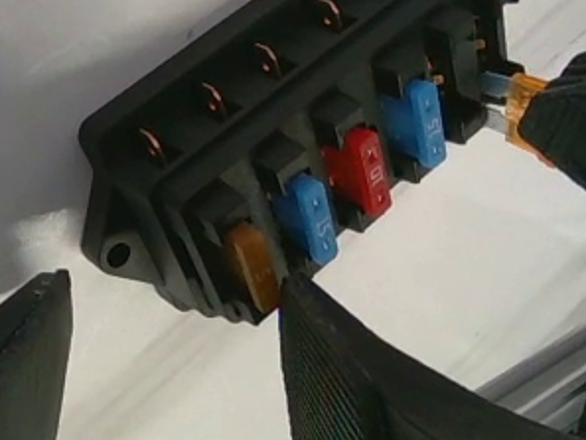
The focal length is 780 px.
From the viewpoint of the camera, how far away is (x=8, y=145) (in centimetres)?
13.8

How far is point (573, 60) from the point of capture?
163 millimetres

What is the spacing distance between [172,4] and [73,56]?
0.077ft

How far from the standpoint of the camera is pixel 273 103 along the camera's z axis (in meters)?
0.15

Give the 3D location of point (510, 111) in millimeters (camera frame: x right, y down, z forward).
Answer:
(45, -23, 171)

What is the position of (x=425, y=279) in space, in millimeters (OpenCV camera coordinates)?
(42, 19, 260)

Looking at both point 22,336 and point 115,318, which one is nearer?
point 22,336

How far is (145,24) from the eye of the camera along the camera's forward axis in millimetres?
148

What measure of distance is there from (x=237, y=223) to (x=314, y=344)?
0.04 m

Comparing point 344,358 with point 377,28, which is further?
point 377,28

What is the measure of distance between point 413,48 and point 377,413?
9.9cm

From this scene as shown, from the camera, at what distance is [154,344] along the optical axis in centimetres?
18.6

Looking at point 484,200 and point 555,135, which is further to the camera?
point 484,200

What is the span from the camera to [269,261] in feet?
0.48

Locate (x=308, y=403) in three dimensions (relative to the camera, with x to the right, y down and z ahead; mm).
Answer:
(2, 27, 118)

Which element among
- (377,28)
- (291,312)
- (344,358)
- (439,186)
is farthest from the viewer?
(439,186)

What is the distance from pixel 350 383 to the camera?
0.307 feet

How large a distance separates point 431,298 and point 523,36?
0.09 meters

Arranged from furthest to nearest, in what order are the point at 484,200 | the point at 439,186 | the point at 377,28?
the point at 484,200 > the point at 439,186 > the point at 377,28

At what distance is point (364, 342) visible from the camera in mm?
110

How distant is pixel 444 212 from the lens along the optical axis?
251 mm

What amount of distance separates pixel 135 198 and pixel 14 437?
0.06 m

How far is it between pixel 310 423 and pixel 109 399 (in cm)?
8.2
